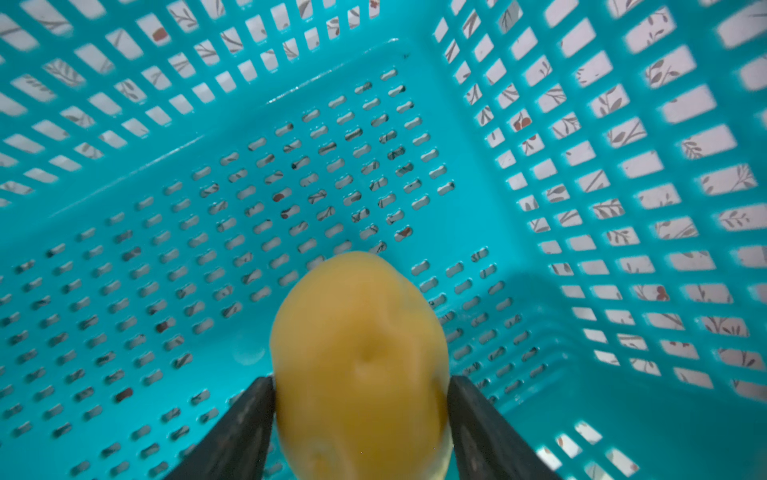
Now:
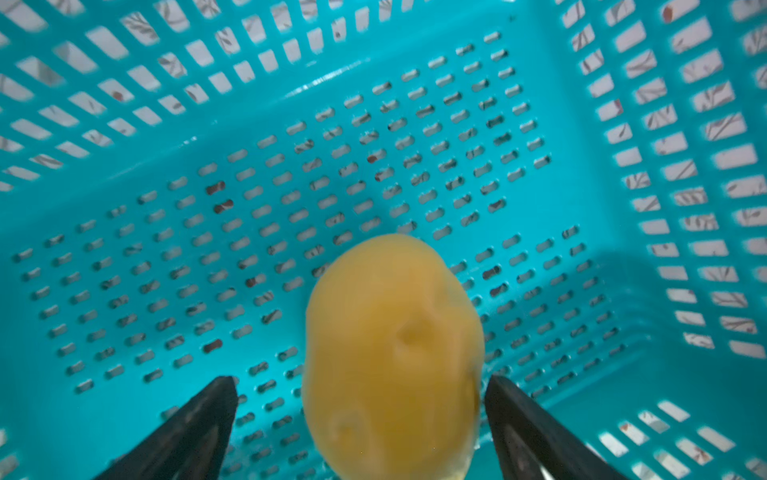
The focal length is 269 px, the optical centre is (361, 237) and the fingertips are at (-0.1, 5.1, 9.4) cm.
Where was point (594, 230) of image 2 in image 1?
[502, 251]
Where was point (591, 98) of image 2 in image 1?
[479, 127]
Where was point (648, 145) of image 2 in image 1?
[529, 170]
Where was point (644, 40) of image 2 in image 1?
[505, 74]
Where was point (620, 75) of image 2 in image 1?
[496, 105]
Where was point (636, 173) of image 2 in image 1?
[526, 196]
